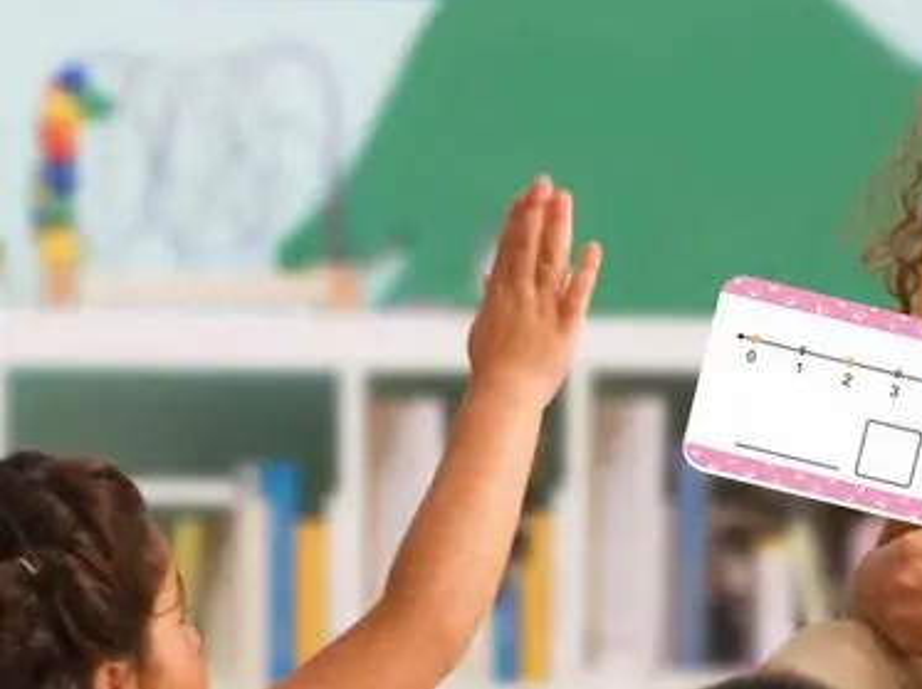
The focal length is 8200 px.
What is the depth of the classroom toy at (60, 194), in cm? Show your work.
Edges: (83, 65), (41, 295)
Actual span ≈ 29.4 cm
Span in pixels = √((83 - 41)² + (295 - 65)²) = 234 px
Depth = focal length × actual span / span in pixels = 8200 × 29.4 / 234 = 1030.3 cm
